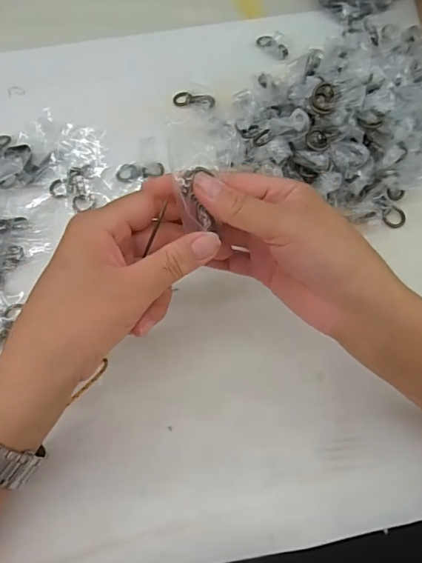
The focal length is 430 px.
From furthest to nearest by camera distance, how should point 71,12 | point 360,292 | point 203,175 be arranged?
point 71,12 > point 203,175 > point 360,292

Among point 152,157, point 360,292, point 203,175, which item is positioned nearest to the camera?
point 360,292

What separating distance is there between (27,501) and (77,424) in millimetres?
55

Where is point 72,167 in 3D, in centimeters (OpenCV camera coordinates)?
(-14.1, -11.6, 43.4)

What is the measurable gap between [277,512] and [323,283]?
0.16 m

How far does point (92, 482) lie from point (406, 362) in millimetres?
222

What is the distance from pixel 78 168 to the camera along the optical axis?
0.43 metres

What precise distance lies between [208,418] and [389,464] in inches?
5.13

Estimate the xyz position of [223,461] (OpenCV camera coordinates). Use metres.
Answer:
(0.009, 0.130, 0.307)

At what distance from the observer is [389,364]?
0.27 m

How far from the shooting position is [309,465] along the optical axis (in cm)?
30.2

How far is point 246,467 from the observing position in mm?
305

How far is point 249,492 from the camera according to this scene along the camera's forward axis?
0.979 feet

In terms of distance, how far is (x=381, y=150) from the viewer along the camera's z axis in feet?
1.27

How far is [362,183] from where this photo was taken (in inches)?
15.27

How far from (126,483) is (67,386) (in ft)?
0.31

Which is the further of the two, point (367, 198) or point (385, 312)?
point (367, 198)

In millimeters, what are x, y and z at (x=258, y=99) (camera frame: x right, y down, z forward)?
(51, -193, 453)

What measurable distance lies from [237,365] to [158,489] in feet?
0.34

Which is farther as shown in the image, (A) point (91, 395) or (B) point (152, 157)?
(B) point (152, 157)

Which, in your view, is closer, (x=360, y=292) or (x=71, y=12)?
(x=360, y=292)

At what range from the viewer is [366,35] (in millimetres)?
519

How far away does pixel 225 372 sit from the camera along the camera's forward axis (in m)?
0.33
